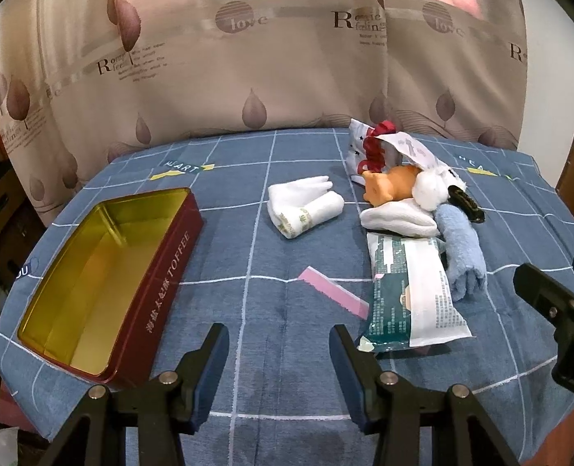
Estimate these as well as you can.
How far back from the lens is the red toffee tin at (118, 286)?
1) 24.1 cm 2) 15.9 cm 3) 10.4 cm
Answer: 1
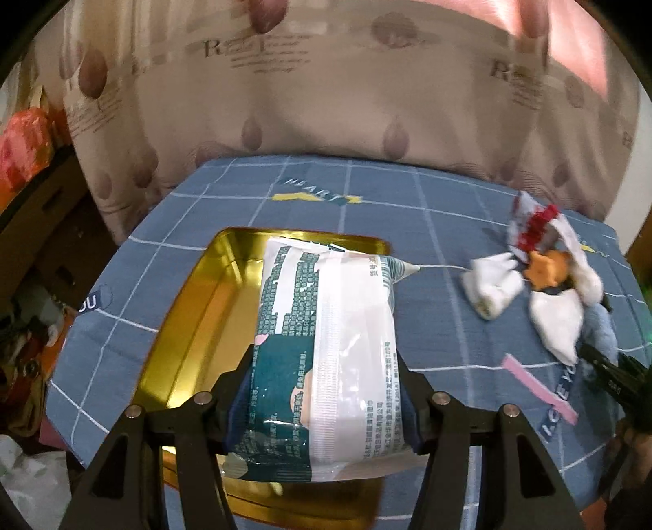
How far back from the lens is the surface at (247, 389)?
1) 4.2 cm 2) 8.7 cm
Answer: 2
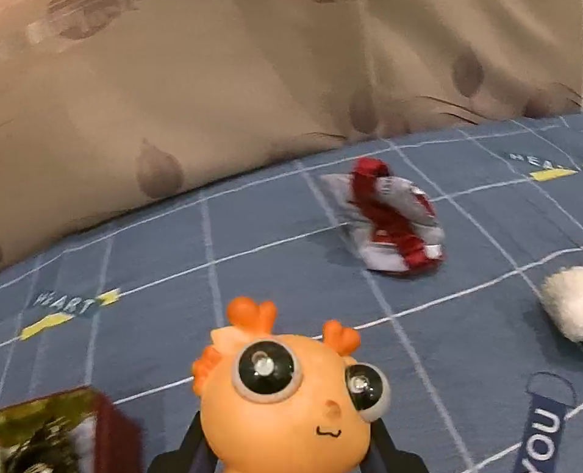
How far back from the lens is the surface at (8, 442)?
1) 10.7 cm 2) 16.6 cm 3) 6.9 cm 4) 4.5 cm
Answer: 2
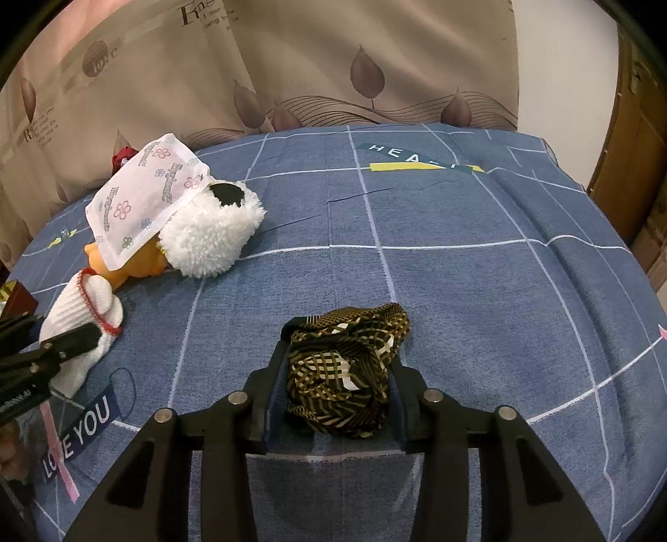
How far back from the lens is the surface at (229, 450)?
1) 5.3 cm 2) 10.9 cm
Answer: 1
